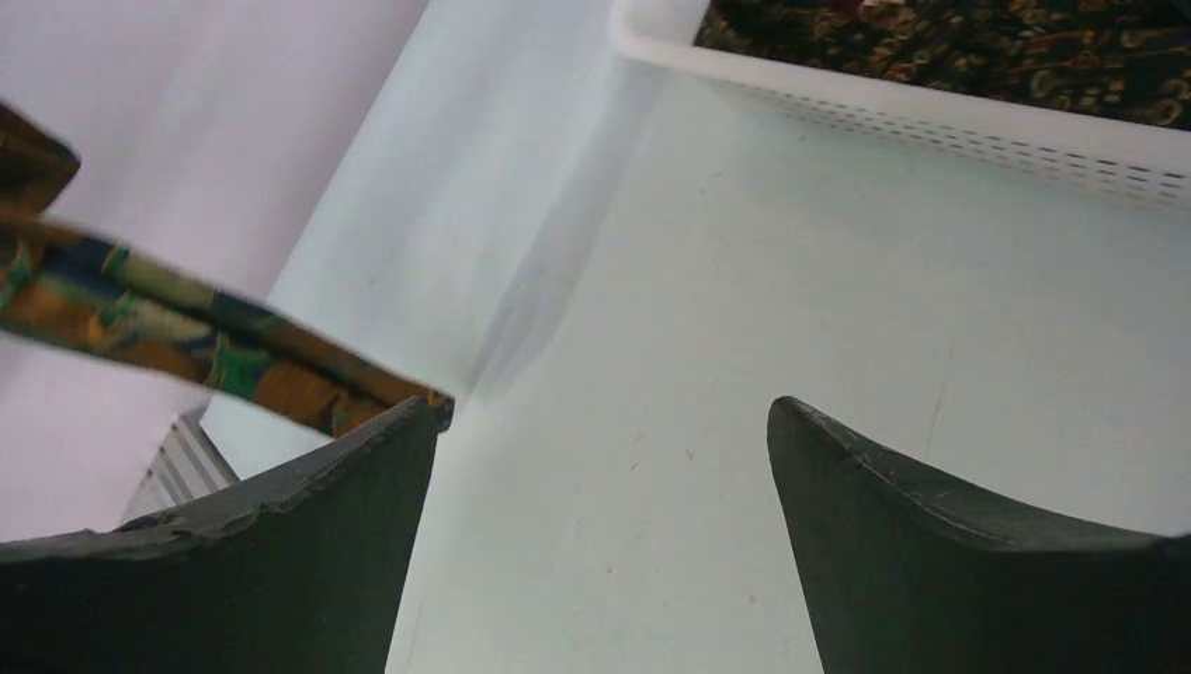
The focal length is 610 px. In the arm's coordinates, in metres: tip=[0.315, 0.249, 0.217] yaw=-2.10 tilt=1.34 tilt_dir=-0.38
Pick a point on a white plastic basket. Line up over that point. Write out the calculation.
White plastic basket: pixel (1118, 157)
Going straight down, the gripper lands at: (816, 508)
Offset right in the image ≈ 0.140 m
Offset up in the image ≈ 0.092 m
Image right, in the arm's axes = (cos(yaw), sin(yaw)) = (cos(-2.10), sin(-2.10)) = (-0.505, -0.863)
Image up, in the arm's axes = (-sin(yaw), cos(yaw)) = (0.863, -0.505)
Move = offset right × image right + offset up × image up = 0.140 × (-0.505, -0.863) + 0.092 × (0.863, -0.505) = (0.009, -0.167) m
Goal = tip + move = (0.315, 0.249) + (0.009, -0.167) = (0.324, 0.082) m
Length of the move = √(0.009² + (-0.167)²) = 0.167 m
Lined up to begin with (within 0.02 m)? 0.167 ≥ 0.02, so no
